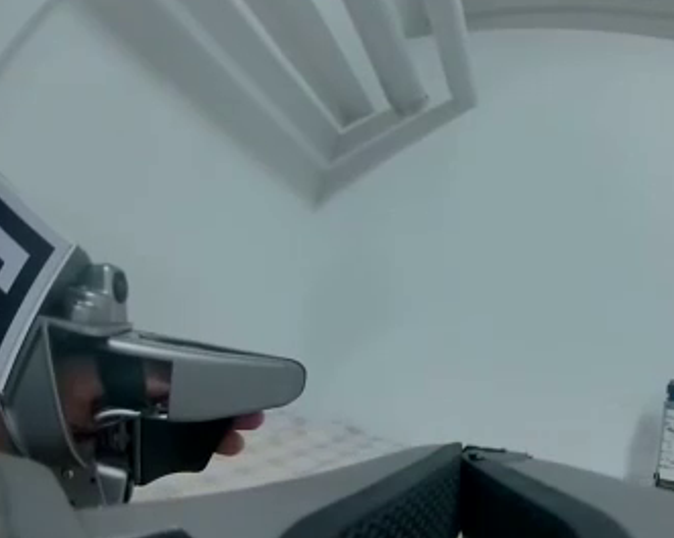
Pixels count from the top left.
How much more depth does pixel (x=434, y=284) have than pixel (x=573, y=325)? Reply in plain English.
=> Something like 24.3 cm.
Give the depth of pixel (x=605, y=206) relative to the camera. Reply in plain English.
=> I'd say 60.8 cm.
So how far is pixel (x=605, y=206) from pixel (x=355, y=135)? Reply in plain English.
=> ~96.0 cm
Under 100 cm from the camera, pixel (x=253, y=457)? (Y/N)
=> Y
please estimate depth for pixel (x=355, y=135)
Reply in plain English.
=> Looks like 122.2 cm.
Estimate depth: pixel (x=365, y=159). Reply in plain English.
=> 113.7 cm from the camera.
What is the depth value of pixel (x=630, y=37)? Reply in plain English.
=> Its depth is about 72.0 cm.
